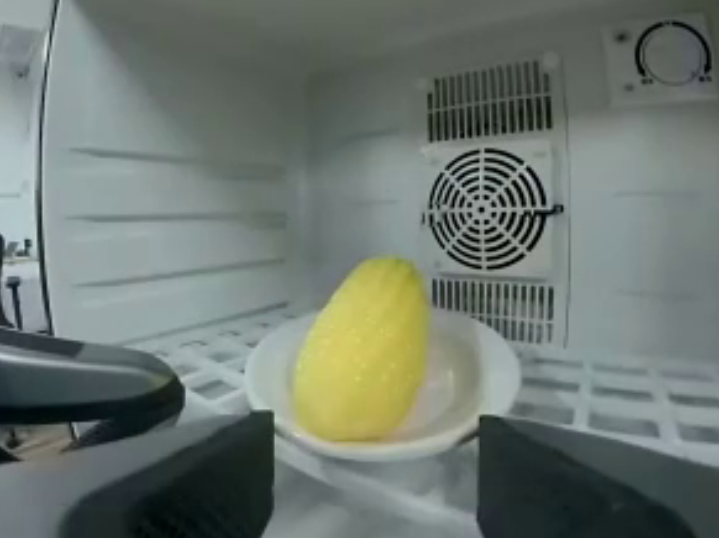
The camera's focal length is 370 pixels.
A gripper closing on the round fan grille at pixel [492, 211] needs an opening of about 0.08 meters.
